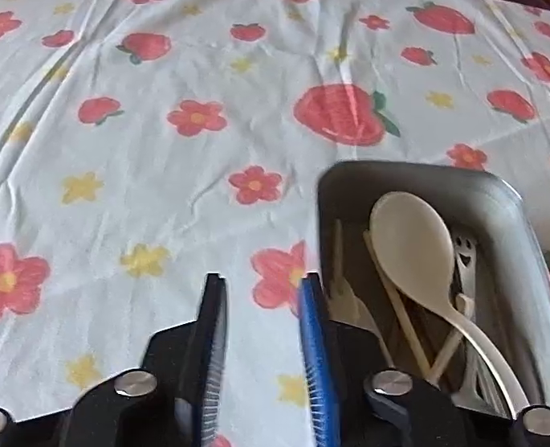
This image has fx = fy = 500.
camera distance the spot at (19, 44) minus the spot at (167, 399): 0.338 m
the spot at (382, 65) depth beyond the spot at (492, 280): 0.153 m
depth of the spot at (389, 329): 0.253 m
distance camera to the spot at (346, 241): 0.294 m
measured depth of the spot at (258, 63): 0.421 m
distance from the spot at (492, 280) to the spot at (389, 329): 0.083 m
